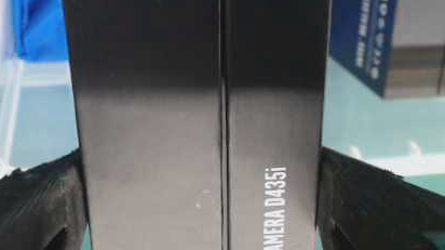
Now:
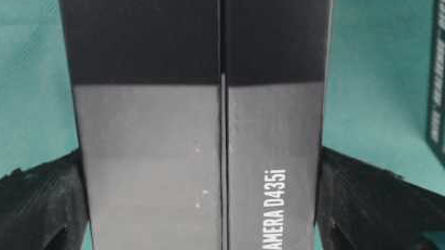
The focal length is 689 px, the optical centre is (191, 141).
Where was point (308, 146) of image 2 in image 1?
moved
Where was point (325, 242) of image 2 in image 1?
on the gripper
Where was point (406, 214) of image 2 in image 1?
on the gripper
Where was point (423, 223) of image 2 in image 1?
on the gripper
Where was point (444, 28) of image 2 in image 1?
out of view
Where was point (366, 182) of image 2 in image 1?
on the gripper
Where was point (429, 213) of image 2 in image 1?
on the gripper
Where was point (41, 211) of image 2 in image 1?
on the gripper
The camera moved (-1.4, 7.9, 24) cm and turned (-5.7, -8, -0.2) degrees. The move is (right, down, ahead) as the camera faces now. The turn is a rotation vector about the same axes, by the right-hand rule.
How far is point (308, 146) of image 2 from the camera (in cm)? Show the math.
In image 1: it moved, so can't triangulate
Depth by eye ≈ 14.7 cm
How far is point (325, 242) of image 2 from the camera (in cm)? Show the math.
In image 1: it moves with the camera, so can't triangulate
Depth by eye ≈ 15.0 cm
